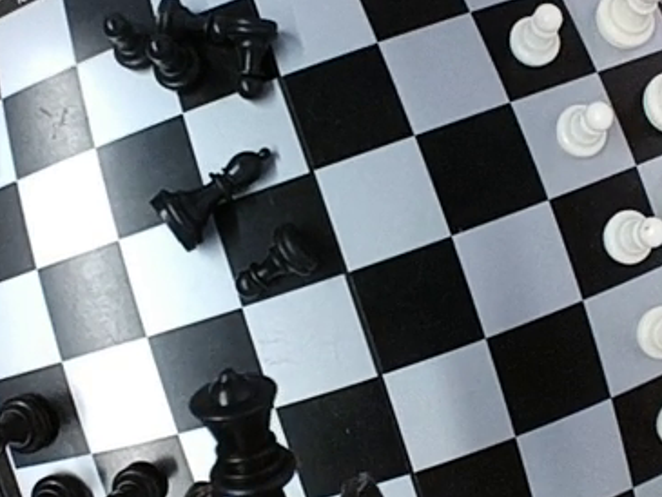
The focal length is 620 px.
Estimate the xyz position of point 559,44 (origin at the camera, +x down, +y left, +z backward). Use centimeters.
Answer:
(-6.2, -7.3, -18.0)

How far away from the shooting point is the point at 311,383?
0.180 m

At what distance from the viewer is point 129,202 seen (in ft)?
0.614

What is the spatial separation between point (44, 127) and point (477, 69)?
0.469 ft

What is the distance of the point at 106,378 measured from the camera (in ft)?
0.605

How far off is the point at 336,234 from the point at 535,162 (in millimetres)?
64

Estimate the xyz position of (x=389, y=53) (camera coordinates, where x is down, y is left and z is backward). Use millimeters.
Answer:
(-59, -18, -184)

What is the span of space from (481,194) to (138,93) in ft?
0.367

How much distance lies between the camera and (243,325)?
18.2cm

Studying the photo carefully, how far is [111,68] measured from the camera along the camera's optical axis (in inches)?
7.50

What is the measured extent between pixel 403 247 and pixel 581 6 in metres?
0.097

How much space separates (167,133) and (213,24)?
0.037 m

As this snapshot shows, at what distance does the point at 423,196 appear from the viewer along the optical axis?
0.181 meters

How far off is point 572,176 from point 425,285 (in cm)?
5.5

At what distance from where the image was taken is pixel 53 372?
0.186 m

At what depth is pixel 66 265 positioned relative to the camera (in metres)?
0.187

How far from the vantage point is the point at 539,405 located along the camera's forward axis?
175mm

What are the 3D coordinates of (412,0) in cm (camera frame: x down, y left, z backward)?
(-7.7, -2.7, -18.4)
